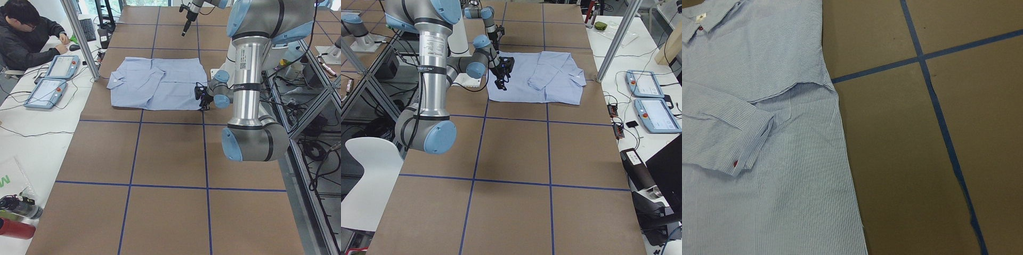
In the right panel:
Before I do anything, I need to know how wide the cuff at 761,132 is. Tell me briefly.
roughly 1.6 in
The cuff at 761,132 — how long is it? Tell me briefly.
Somewhere around 4.5 in.
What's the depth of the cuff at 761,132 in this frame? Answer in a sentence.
The depth is 15.6 in.
